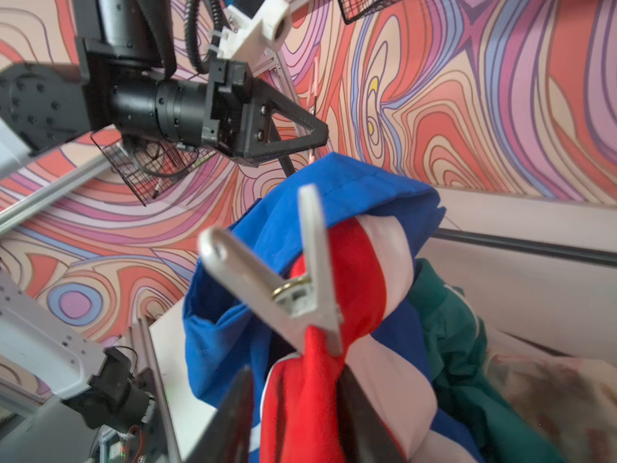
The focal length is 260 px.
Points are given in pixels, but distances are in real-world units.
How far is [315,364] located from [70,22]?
0.795 meters

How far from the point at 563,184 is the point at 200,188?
0.829 metres

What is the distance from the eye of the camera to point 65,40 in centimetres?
51.4

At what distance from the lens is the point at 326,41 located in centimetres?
66.7

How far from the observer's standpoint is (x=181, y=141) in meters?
0.251

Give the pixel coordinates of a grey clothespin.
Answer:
(288, 288)

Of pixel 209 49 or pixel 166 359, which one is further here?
pixel 166 359

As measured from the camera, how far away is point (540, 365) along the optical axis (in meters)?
0.209

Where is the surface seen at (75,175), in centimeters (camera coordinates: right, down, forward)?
(-52.4, -11.6, 55.4)

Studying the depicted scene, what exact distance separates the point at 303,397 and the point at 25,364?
0.503m

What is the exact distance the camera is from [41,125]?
8.46 inches

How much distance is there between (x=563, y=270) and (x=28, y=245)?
3.296 ft

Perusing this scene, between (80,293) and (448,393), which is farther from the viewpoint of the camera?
(80,293)

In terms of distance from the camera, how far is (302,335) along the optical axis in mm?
82

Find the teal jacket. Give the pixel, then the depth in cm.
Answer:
[456,340], 24.8 cm

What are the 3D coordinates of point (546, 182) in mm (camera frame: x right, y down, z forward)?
(449, -87, 514)

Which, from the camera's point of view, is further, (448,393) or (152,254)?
(152,254)

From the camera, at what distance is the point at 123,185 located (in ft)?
2.078

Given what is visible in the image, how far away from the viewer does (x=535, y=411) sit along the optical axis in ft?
0.698
